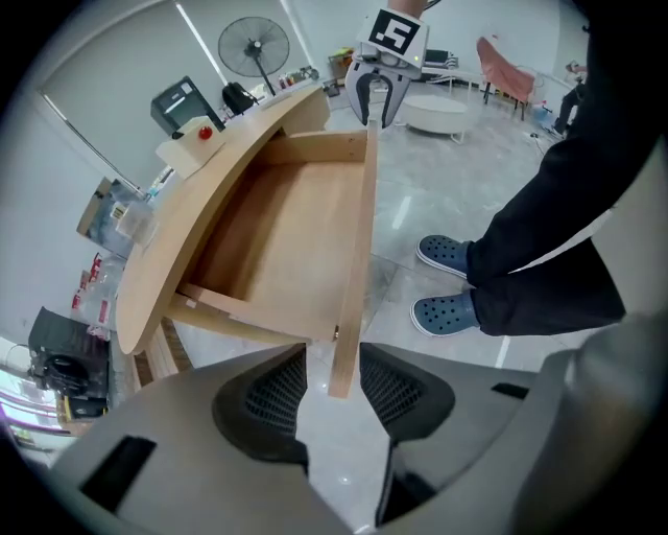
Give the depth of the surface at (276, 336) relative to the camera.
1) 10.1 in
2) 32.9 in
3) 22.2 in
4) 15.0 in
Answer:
4)
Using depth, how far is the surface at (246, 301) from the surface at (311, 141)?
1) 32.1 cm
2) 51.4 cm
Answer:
1)
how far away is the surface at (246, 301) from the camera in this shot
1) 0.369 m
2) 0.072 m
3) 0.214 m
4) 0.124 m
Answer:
3)
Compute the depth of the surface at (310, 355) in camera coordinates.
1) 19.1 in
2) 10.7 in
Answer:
1)
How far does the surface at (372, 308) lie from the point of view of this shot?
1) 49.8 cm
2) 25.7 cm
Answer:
1)
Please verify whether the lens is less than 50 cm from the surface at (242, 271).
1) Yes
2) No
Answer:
1)
